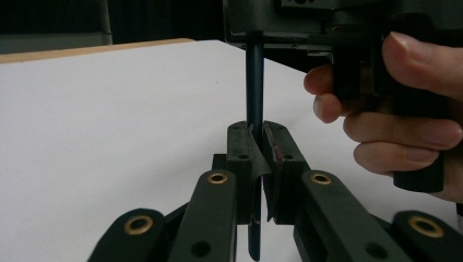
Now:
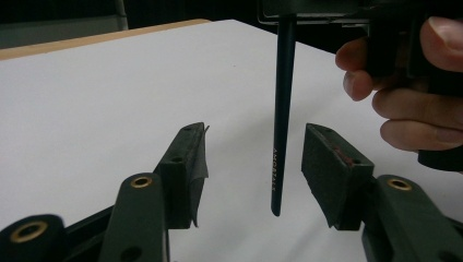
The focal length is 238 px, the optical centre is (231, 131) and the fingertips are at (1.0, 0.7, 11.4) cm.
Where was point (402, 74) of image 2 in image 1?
[368, 99]
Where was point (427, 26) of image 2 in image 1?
[389, 39]
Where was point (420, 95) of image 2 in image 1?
[387, 116]
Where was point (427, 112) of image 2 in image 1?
[395, 133]
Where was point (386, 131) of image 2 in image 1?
[359, 155]
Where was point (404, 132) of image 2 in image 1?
[376, 154]
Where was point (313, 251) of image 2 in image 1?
out of view
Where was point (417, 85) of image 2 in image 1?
[382, 109]
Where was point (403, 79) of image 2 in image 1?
[369, 104]
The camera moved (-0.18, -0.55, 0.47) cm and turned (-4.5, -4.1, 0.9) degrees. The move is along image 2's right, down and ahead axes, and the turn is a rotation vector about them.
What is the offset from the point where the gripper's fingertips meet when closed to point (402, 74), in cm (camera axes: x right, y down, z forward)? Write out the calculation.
Same point in image 1: (368, 99)
Lens distortion: small
Corrected for the turn = (368, 99) rotated by (4.5, 4.1, -0.9) degrees = (393, 75)
Shift in x = 393 - 402 = -9 px, too small to triangulate
Depth ≈ 14.6 cm
Right of the camera = (x - centre x) · depth / focal length = (402 - 231) · 14.6 / 238 = 10.5 cm
Down from the camera = (y - centre y) · depth / focal length = (74 - 131) · 14.6 / 238 = -3.5 cm
From the fingertips = (right, down, depth) - fingertips = (10.5, -3.5, 14.6) - (1.0, 0.7, 11.4) = (9.5, -4.2, 3.2) cm
Is that point where the fingertips would close? no
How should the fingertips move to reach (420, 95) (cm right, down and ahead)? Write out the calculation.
Same point in image 1: (387, 116)
Lens distortion: small
Corrected for the turn = (387, 116) rotated by (4.5, 4.1, -0.9) degrees = (414, 93)
Shift in x = 414 - 420 = -6 px, too small to triangulate
Depth ≈ 13.0 cm
Right of the camera ≈ 10.5 cm
Down from the camera ≈ -2.0 cm
From the fingertips = (right, down, depth) - fingertips = (10.5, -2.0, 13.0) - (1.0, 0.7, 11.4) = (9.5, -2.7, 1.6) cm
Is that point where the fingertips would close? no
